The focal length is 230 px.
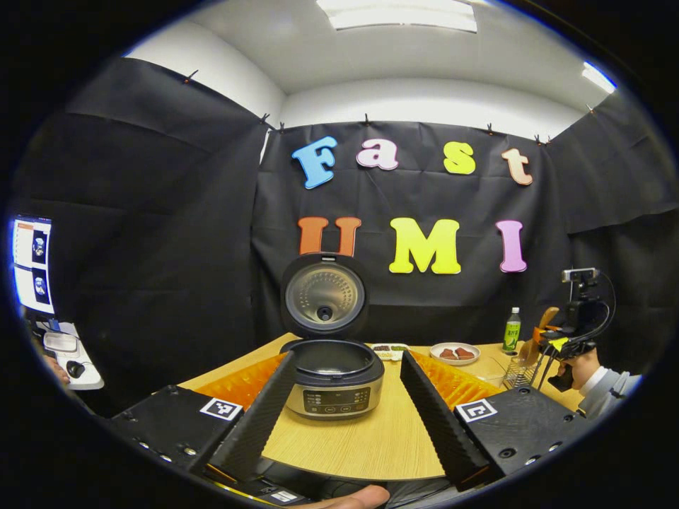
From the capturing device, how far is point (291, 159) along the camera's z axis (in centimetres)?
121.9

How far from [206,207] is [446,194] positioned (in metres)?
1.188

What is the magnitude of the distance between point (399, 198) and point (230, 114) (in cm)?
109.4

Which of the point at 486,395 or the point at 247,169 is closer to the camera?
the point at 486,395

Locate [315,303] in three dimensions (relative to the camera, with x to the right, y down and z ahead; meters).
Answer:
(-0.061, 0.140, 0.553)

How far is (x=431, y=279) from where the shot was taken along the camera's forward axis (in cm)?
98.8

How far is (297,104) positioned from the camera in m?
1.830

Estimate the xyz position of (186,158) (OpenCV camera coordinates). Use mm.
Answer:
(-713, -496, 765)

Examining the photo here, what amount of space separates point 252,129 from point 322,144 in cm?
45.2

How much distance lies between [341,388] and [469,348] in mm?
657

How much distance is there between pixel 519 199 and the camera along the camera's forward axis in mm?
903

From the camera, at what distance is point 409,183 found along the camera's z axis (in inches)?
42.23

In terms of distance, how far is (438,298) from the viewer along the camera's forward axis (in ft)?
3.154

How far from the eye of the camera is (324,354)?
0.489 metres

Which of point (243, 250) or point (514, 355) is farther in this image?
point (243, 250)

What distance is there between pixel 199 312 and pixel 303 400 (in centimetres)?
78.1

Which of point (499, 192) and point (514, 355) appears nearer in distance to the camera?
point (514, 355)

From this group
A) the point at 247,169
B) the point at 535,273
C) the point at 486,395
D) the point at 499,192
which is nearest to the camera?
the point at 486,395

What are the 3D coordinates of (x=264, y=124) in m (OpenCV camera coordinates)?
(-0.501, -0.942, 1.171)

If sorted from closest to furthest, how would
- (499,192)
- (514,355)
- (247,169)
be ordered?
(514,355) < (499,192) < (247,169)

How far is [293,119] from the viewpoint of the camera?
5.896 ft

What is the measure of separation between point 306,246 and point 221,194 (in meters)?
0.542

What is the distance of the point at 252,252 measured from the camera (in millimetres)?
1160
